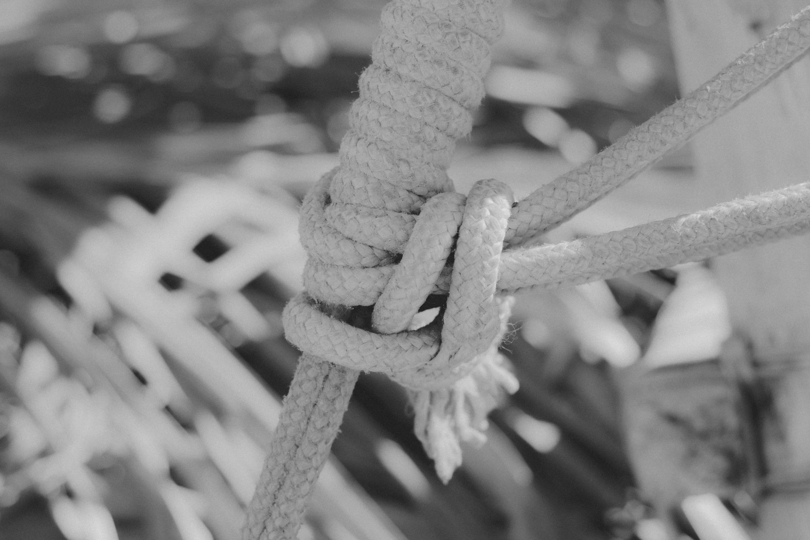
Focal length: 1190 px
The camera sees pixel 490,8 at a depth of 28.0cm.
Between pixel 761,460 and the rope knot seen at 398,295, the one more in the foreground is the rope knot seen at 398,295.
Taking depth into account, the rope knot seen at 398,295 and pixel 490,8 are 7.1cm apart.
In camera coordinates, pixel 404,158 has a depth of 28.1cm.
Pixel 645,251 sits 27.5cm from the camera.
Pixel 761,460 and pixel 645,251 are 9.2cm apart.
